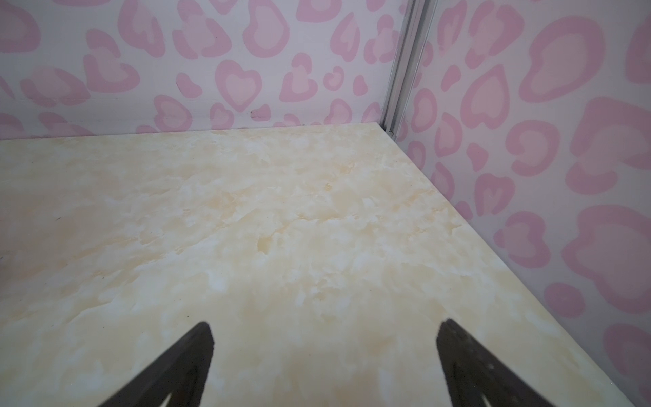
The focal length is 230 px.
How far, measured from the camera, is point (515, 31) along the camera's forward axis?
26.4 centimetres

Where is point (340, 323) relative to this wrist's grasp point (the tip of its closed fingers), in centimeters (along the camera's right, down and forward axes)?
(1.5, 3.9, 8.9)

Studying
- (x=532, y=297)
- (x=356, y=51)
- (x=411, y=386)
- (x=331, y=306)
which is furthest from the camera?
(x=356, y=51)

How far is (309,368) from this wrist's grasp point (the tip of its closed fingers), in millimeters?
88

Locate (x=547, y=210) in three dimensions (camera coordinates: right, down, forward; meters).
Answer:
(0.251, 0.005, 0.254)

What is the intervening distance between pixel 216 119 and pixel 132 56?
131mm

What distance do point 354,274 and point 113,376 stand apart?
18.5 centimetres

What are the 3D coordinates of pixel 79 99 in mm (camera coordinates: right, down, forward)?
(-366, -148, 341)

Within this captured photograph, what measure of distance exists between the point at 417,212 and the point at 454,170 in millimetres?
139

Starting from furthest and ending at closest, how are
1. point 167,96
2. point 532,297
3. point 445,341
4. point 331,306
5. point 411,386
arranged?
point 167,96
point 532,297
point 331,306
point 411,386
point 445,341

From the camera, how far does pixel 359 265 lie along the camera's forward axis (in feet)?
0.733

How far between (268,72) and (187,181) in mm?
223

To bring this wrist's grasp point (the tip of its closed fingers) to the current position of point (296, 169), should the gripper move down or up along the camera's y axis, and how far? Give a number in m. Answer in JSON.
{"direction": "up", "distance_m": 0.097}

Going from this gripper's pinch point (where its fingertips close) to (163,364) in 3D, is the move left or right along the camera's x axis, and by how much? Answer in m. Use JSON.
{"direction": "left", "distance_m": 0.050}

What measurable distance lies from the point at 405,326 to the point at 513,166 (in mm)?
239

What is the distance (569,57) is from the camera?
22.4 centimetres

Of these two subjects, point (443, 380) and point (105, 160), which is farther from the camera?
point (105, 160)

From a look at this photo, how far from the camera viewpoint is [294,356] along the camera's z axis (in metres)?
0.165

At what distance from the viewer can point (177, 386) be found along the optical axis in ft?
0.246

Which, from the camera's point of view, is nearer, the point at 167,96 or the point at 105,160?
the point at 105,160

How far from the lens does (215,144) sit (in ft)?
1.151

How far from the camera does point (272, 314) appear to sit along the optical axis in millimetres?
184

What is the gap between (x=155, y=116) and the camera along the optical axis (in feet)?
1.251

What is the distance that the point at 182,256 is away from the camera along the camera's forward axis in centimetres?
21.3

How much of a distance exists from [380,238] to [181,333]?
0.193m

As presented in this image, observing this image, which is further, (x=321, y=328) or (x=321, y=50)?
(x=321, y=50)

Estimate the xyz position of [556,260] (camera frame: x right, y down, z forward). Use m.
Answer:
(0.257, 0.057, 0.250)
